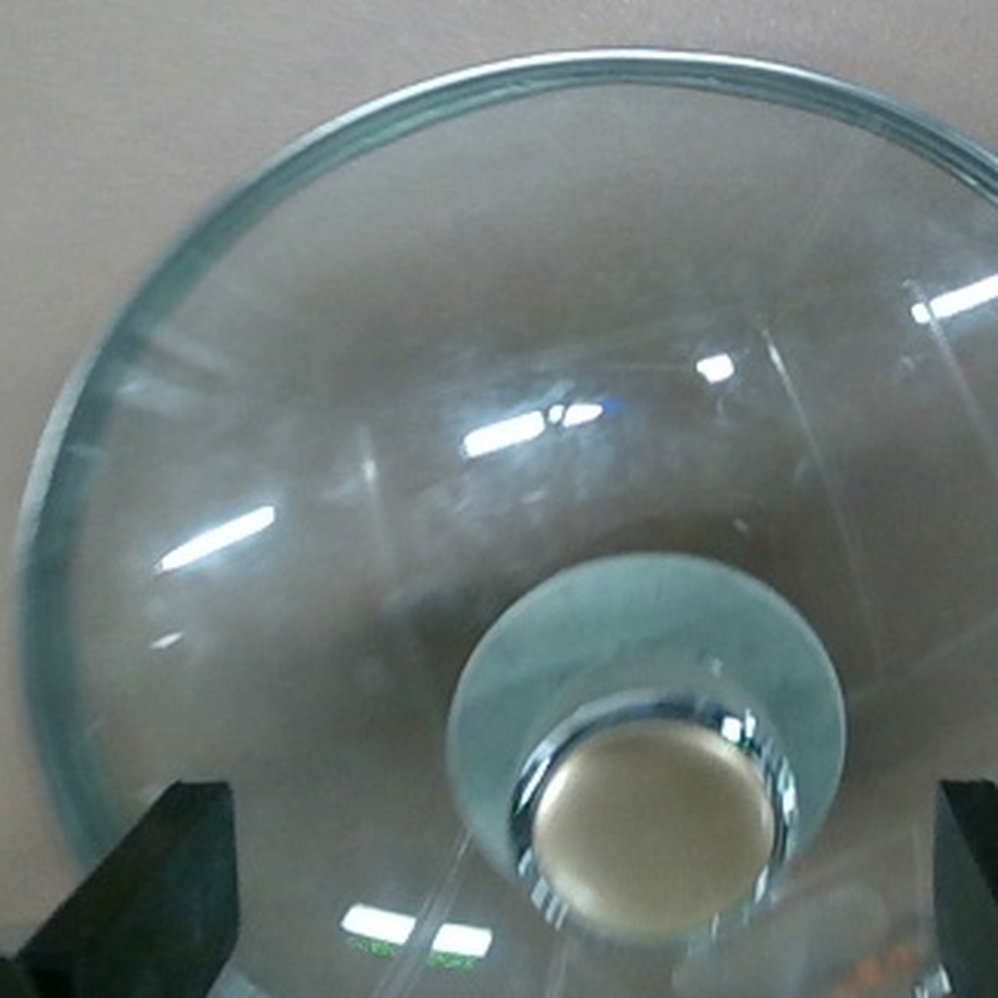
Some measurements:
Operator: Estimate the knob @ (655,827)'s real width, not how big it looks in the image. I need it in mm.
Robot: 61
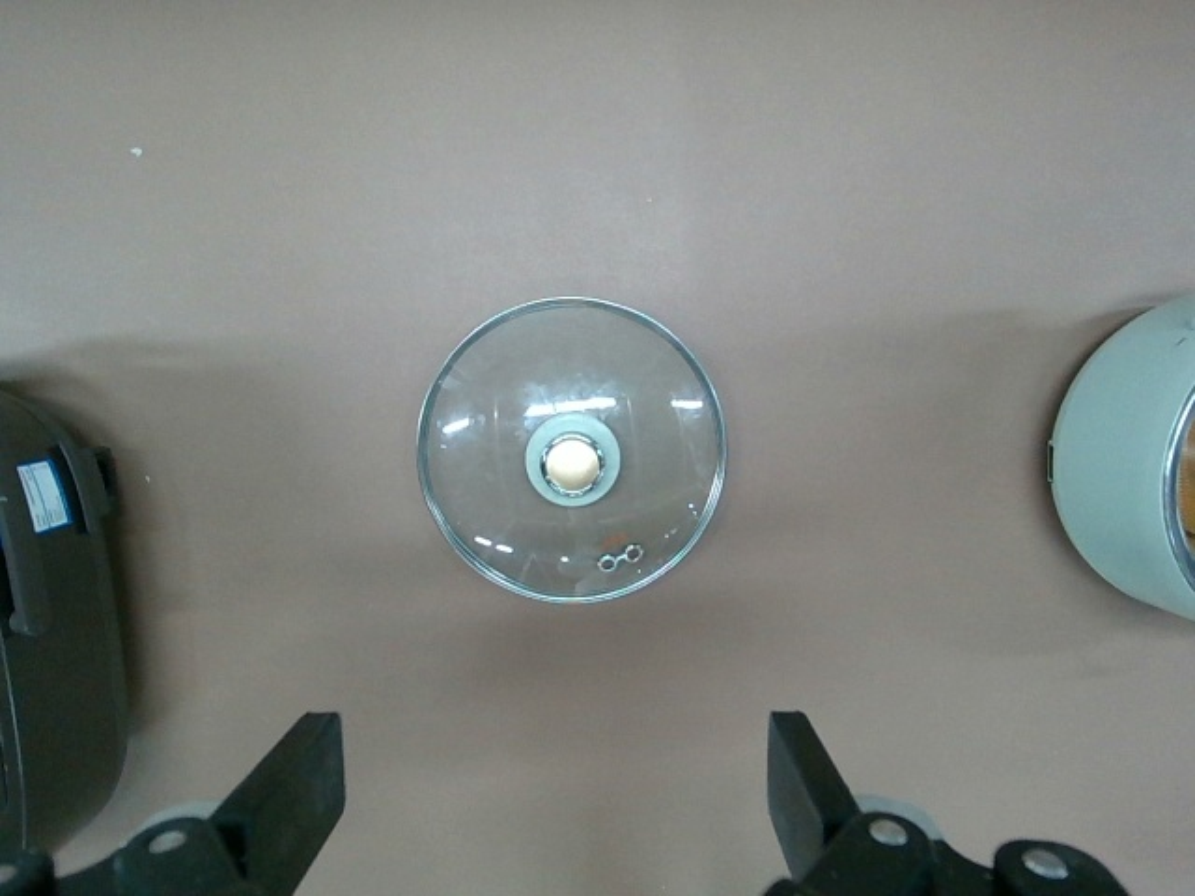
Operator: Estimate the lid @ (574,473)'s real width, not how big it looks in the image. I need it in mm.
Robot: 237
